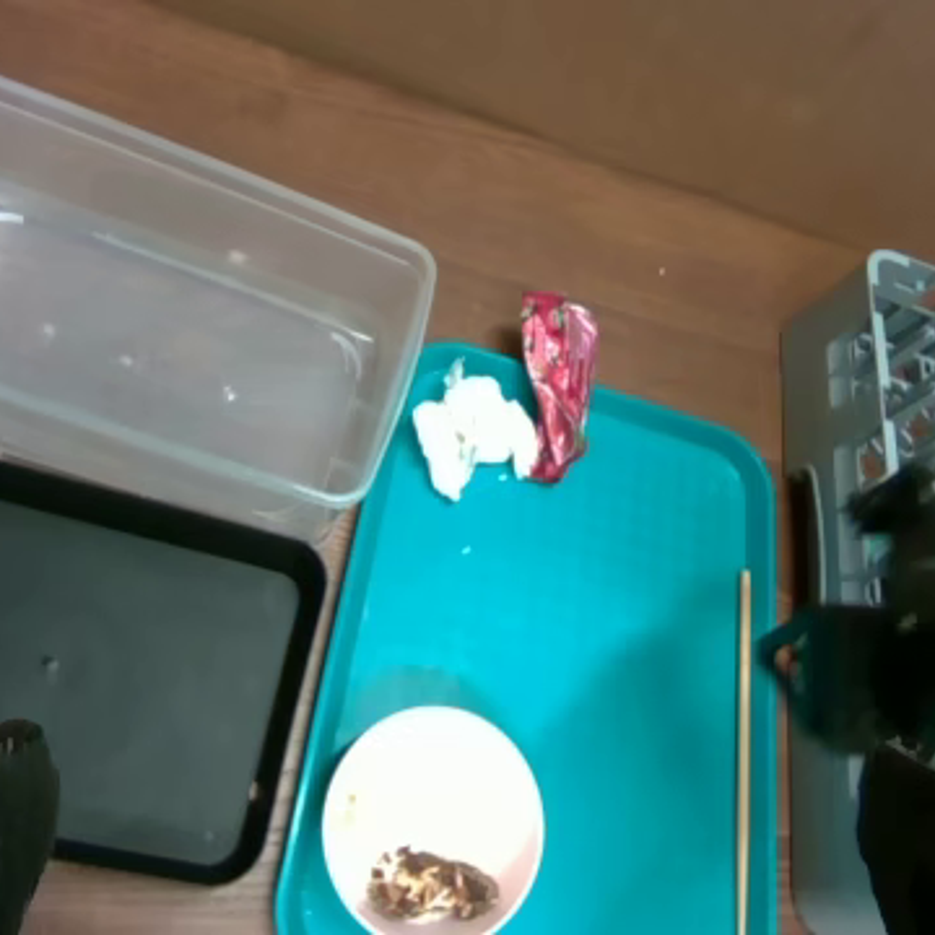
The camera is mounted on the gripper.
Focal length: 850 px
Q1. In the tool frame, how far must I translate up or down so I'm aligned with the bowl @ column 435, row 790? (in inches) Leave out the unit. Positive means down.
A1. +12.0

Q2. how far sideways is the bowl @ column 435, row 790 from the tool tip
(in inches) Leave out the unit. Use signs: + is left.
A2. +0.6

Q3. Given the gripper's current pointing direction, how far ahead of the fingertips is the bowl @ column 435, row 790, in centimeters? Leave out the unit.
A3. 28.0

